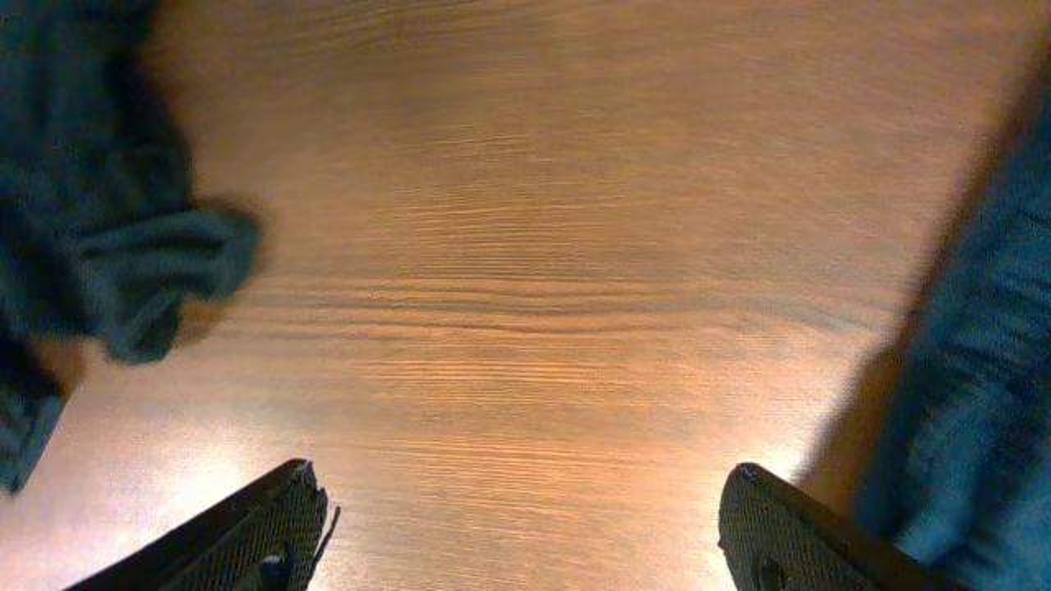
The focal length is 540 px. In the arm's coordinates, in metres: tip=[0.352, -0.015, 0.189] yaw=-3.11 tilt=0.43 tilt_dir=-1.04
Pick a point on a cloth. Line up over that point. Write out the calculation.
Cloth: at (110, 251)
Where the gripper would land: (601, 337)
Error right in the picture ≈ -0.301 m
Error up in the picture ≈ 0.047 m
Picture right, in the arm's axes = (cos(yaw), sin(yaw)) = (cos(-3.11), sin(-3.11)) = (-1.000, -0.032)
Picture up, in the arm's axes = (-sin(yaw), cos(yaw)) = (0.032, -1.000)
Move = error right × picture right + error up × picture up = -0.301 × (-1.000, -0.032) + 0.047 × (0.032, -1.000) = (0.303, -0.037) m
New position = tip + move = (0.352, -0.015) + (0.303, -0.037) = (0.655, -0.052) m
Length of the move = √(0.303² + (-0.037)²) = 0.305 m
Lined up already (within 0.02 m)? 0.305 ≥ 0.02, so no
